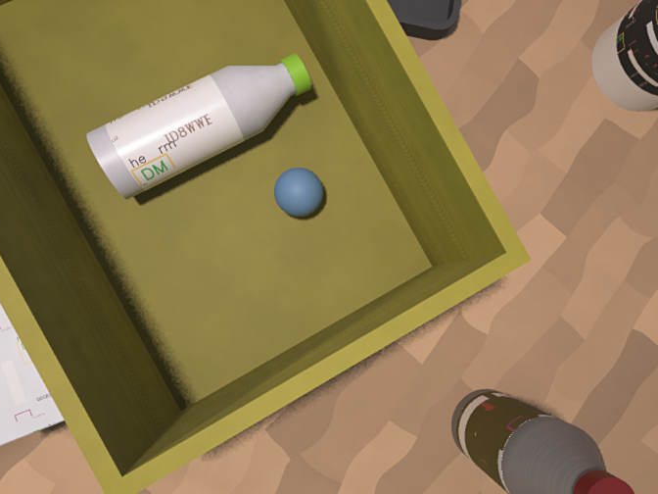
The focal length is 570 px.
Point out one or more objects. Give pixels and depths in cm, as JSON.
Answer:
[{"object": "ball", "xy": [299, 191], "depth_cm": 44.5}, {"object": "bottle", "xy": [194, 123], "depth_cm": 42.4}]

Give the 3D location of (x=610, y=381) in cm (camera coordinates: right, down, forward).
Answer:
(25.1, 12.0, 49.5)

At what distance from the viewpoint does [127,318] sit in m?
0.461

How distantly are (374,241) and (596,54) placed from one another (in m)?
0.271

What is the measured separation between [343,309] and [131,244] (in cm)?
18.0

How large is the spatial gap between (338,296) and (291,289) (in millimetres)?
40

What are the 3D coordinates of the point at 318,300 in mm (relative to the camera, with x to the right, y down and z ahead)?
(-8, 45, 478)

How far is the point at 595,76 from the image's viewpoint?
1.691 ft

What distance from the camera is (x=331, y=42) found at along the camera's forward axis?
43.1cm

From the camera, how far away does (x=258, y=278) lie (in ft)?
1.561

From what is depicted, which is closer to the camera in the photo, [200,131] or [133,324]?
[200,131]

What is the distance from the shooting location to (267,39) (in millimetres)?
493

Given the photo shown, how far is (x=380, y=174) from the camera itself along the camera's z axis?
0.491 m

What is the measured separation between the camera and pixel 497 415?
1.337 feet

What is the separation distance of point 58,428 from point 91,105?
0.850ft

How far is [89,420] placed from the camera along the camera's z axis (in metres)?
0.298

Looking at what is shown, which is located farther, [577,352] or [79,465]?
[577,352]

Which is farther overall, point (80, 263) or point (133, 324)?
point (133, 324)
